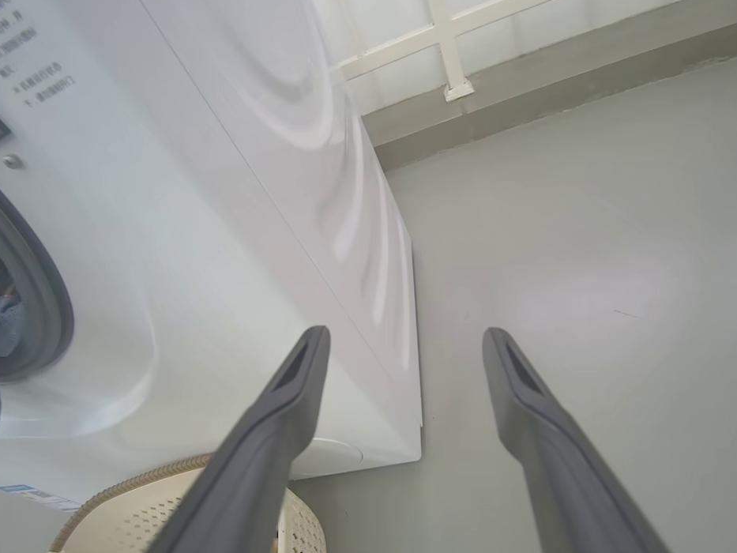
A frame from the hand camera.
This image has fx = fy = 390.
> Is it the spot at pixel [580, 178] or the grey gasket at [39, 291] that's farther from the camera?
spot at pixel [580, 178]
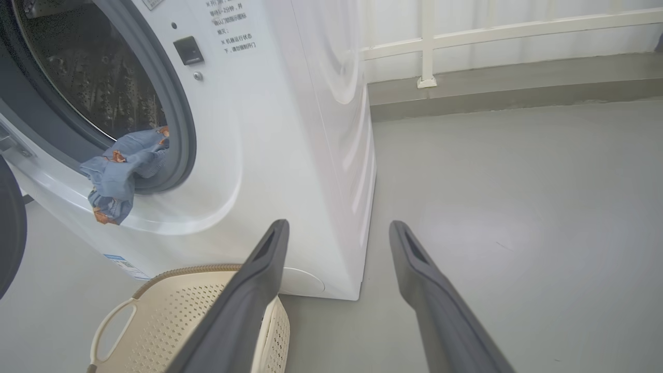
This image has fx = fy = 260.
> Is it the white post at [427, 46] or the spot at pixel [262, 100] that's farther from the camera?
white post at [427, 46]
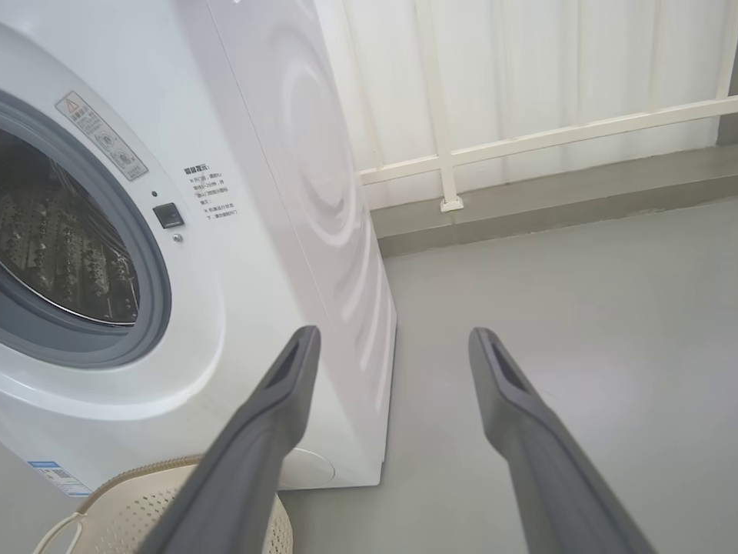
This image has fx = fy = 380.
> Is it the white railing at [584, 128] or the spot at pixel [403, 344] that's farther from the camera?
white railing at [584, 128]
